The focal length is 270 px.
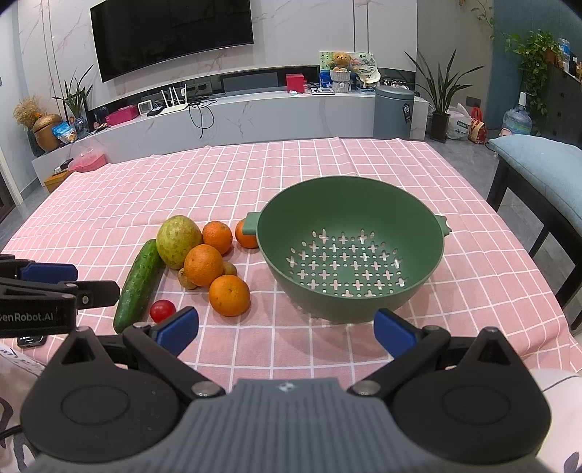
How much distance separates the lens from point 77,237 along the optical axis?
0.426 meters

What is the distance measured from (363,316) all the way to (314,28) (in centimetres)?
197.6

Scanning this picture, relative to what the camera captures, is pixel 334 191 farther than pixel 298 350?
Yes

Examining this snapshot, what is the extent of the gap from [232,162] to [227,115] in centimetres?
127.1

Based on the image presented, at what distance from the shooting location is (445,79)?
1.498 meters

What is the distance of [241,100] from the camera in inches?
62.42

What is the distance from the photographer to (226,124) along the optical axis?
5.497 feet

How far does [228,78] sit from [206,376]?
6.662ft

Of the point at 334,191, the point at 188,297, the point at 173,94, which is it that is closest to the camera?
the point at 188,297

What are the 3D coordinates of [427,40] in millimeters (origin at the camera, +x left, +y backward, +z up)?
(-1046, -1385, 1529)

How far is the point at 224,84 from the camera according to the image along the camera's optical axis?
1729mm

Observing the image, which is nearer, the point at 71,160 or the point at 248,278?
the point at 248,278

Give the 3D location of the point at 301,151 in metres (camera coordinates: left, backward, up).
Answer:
(-0.032, -0.604, 0.217)

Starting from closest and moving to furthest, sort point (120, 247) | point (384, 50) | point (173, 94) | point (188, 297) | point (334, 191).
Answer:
point (188, 297)
point (334, 191)
point (120, 247)
point (384, 50)
point (173, 94)

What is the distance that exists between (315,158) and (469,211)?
0.339m

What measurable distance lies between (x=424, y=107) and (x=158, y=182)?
5.866ft

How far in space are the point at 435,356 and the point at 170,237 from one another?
313 millimetres

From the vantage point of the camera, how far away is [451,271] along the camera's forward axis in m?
0.309

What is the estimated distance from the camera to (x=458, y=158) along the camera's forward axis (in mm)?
1537

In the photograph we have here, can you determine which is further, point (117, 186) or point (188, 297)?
point (117, 186)

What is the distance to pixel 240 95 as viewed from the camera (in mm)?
1743

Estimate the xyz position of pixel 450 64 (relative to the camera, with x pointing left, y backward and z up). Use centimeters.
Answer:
(-113.0, -131.6, 125.3)

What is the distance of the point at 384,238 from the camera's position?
1.123ft
